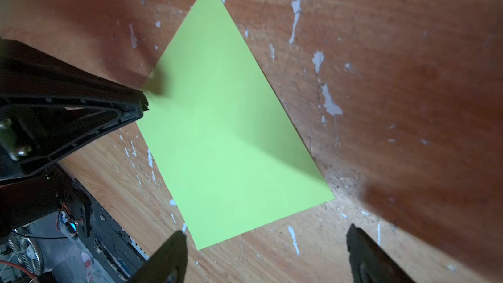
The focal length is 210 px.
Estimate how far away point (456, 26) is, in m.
0.08
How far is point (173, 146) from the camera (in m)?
0.18
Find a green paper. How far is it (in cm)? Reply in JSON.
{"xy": [240, 172], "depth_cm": 15.0}
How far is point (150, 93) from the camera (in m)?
0.18
